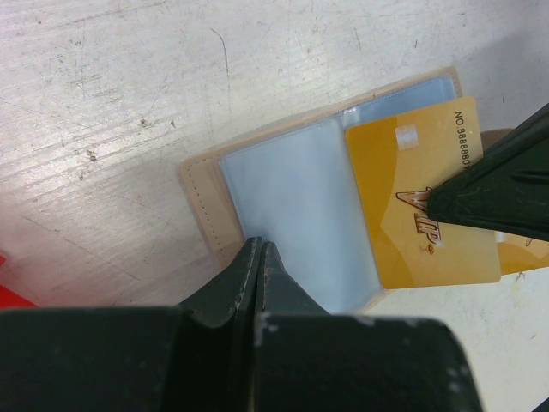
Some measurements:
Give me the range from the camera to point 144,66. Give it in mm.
134 millimetres

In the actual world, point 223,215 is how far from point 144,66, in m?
0.068 metres

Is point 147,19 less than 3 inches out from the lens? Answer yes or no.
no

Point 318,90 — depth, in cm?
16.0 centimetres

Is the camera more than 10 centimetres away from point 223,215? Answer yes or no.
yes

